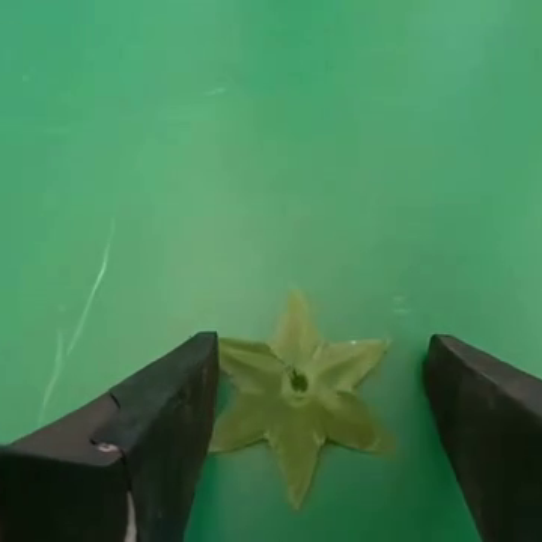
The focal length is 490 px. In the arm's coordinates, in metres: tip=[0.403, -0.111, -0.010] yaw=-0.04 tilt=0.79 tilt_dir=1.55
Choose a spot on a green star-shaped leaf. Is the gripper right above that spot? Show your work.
Green star-shaped leaf: at (295, 407)
Going straight down, the gripper lands at: (312, 361)
Error right in the image ≈ -0.004 m
Error up in the image ≈ -0.010 m
Image right, in the arm's axes = (cos(yaw), sin(yaw)) = (cos(-0.04), sin(-0.04)) = (0.999, -0.040)
Image up, in the arm's axes = (-sin(yaw), cos(yaw)) = (0.040, 0.999)
Move = error right × image right + error up × image up = -0.004 × (0.999, -0.040) + (-0.010) × (0.040, 0.999) = (-0.004, -0.010) m
Target = tip + move = (0.403, -0.111) + (-0.004, -0.010) = (0.399, -0.121) m
Distance to move = √((-0.004)² + (-0.010)²) = 0.011 m
Lined up (within 0.02 m)? 0.011 < 0.02, so yes
